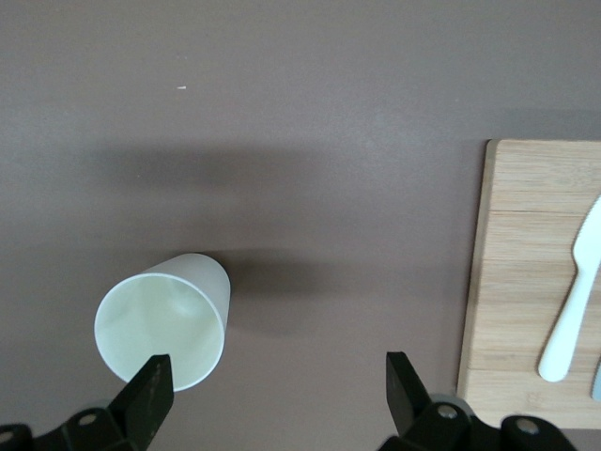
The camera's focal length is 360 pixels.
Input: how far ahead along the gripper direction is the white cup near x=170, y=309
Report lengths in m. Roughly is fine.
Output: 0.12
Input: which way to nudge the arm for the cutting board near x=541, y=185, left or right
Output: right
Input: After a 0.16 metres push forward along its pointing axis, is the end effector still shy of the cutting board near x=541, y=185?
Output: no
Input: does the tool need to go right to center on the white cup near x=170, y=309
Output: no
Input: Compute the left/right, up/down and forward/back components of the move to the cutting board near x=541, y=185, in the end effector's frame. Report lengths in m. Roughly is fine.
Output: 0.19 to the right / 0.08 up / 0.11 forward
